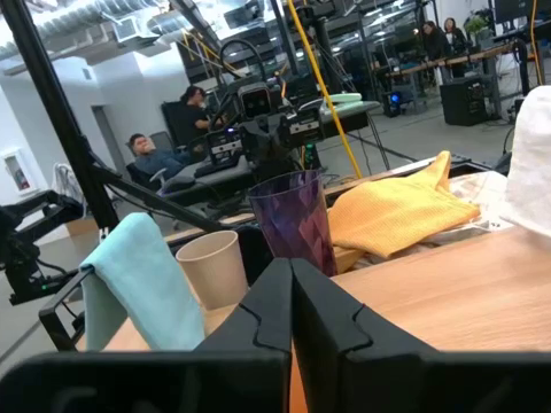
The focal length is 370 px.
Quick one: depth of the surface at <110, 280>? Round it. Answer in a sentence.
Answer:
Measured from the camera, the surface at <110, 280> is 1 ft away.
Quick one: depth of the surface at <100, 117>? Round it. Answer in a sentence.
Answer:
Measured from the camera, the surface at <100, 117> is 19 ft away.
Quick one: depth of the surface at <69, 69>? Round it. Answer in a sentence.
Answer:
Measured from the camera, the surface at <69, 69> is 18 ft away.
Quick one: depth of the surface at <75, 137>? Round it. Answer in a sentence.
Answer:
Measured from the camera, the surface at <75, 137> is 2 ft away.
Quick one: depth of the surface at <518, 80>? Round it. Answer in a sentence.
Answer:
Measured from the camera, the surface at <518, 80> is 16 ft away.
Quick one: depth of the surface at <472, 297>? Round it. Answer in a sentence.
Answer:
Measured from the camera, the surface at <472, 297> is 1 ft away.
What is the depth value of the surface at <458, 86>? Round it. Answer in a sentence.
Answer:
The distance from the camera to the surface at <458, 86> is 17 ft.
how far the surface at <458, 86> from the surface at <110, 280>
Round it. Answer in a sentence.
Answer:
distance from the surface at <458, 86> to the surface at <110, 280> is roughly 19 ft
